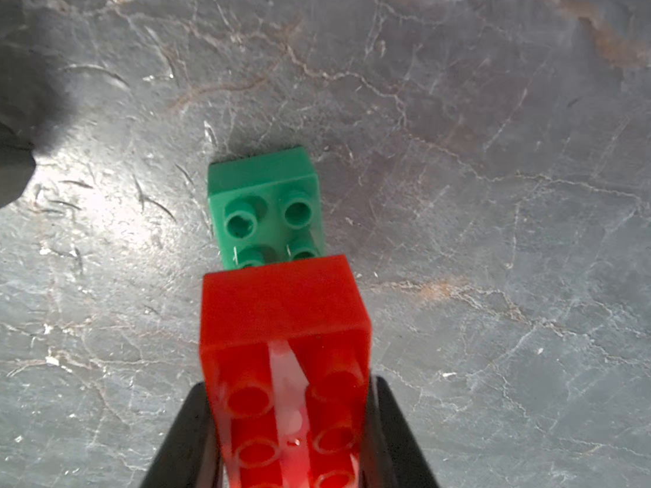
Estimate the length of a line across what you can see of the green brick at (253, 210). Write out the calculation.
Physical size ≈ 3.1 cm
Edge pixels: (211, 217), (319, 200)
Size in pixels = √((319 - 211)² + (217 - 200)²) = 109 px
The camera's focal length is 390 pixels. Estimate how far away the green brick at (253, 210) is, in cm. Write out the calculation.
Distance = focal length · physical size / size in pixels = 390 · 3.1 / 109 = 11.1 cm
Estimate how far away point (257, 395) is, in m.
0.07
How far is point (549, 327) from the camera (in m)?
0.19
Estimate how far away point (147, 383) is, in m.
0.16
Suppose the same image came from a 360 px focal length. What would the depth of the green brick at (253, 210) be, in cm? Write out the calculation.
Distance = focal length · physical size / size in pixels = 360 · 3.1 / 109 = 10.2 cm
